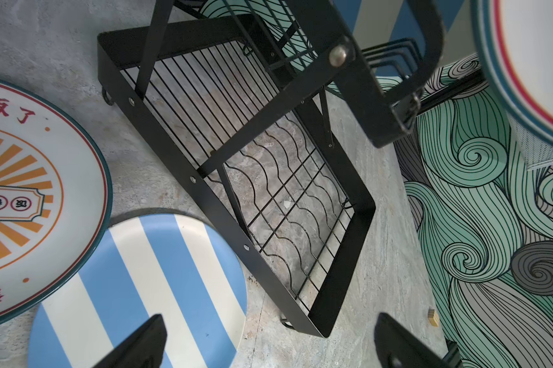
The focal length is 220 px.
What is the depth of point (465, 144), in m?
0.684
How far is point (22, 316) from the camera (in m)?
0.182
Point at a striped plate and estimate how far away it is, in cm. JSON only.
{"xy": [161, 266], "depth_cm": 24.9}
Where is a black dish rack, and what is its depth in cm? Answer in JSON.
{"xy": [213, 85], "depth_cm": 35.2}
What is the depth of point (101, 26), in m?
0.279
